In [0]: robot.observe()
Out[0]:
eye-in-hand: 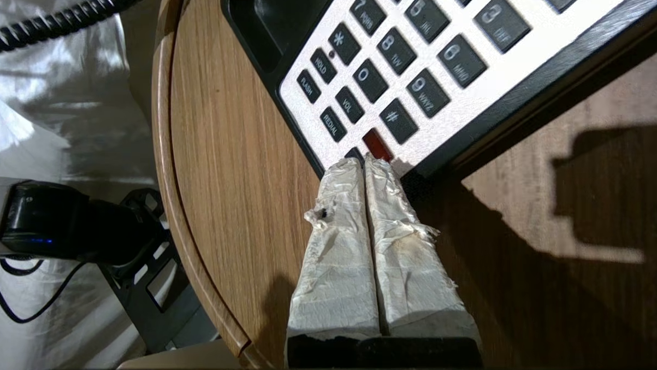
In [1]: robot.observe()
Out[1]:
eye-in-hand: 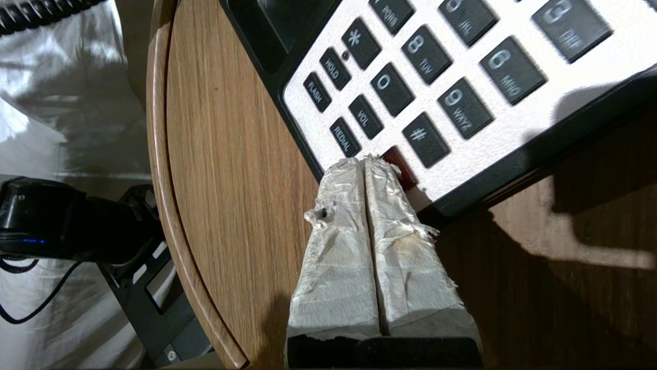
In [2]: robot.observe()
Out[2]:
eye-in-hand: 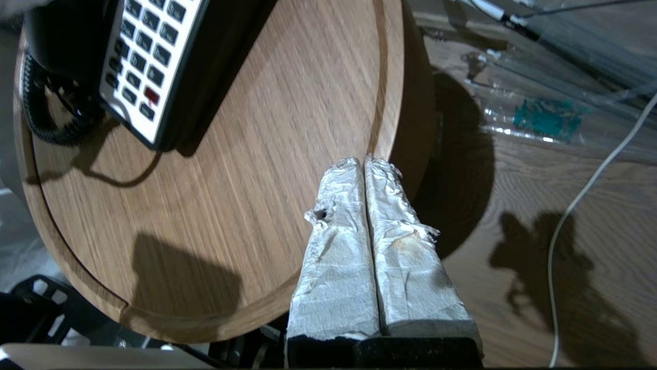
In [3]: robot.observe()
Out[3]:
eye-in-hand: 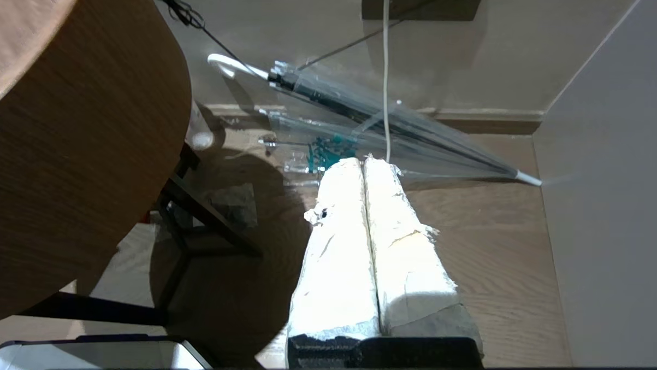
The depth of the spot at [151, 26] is 29.1 cm.
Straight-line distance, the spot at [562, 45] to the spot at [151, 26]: 62.2 cm.
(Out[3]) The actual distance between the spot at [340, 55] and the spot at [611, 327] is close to 62.3 cm.
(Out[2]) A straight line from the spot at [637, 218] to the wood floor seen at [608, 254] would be 8.1 cm long.
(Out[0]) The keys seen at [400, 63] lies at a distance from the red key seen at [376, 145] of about 3.2 cm.
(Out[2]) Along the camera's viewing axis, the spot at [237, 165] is 26.1 cm out.
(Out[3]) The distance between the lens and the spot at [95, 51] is 22.5 cm.
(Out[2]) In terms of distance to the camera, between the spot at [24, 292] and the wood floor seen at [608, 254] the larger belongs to the wood floor seen at [608, 254].
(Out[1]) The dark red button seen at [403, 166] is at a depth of 11.7 cm.
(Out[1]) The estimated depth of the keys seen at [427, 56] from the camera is 10.4 cm.
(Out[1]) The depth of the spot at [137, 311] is 48.2 cm.
